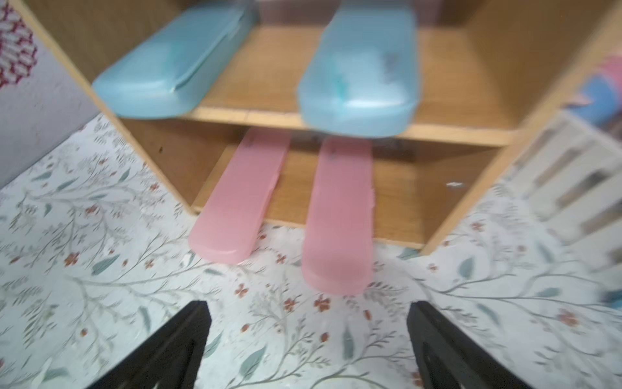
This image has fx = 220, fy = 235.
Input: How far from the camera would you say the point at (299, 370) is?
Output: Depth: 21.0 centimeters.
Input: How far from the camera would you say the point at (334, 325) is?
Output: Depth: 23.0 centimeters.
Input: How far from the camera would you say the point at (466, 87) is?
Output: Depth: 16.0 centimeters.
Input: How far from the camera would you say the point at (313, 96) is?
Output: Depth: 13.5 centimeters.
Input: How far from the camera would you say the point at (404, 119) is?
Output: Depth: 12.9 centimeters.
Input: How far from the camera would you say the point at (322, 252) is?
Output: Depth: 24.0 centimeters.
